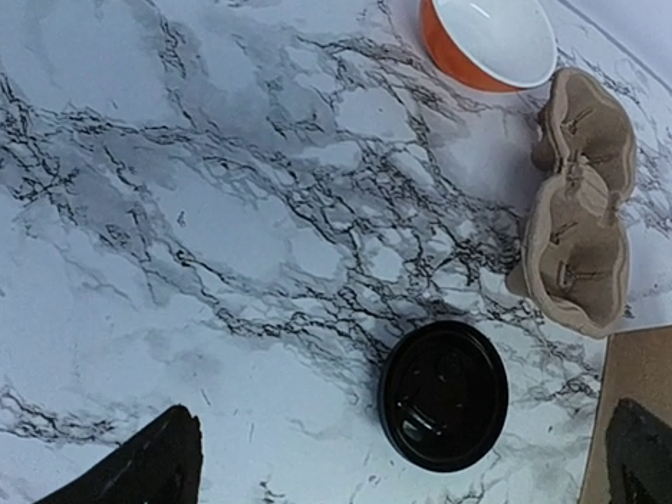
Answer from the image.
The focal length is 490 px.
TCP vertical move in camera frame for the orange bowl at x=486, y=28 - up
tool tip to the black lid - 19.6 cm
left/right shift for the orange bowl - right: 6.8 cm
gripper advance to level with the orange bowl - 32.6 cm
